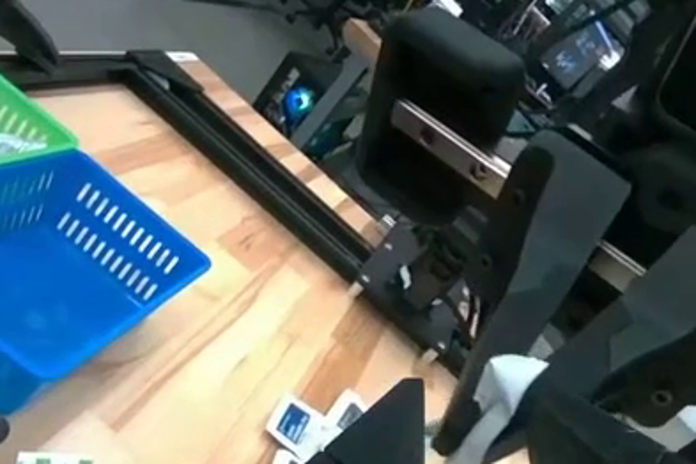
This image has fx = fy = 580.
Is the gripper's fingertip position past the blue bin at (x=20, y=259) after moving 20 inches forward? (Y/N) Y.
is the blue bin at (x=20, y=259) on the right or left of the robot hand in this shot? left
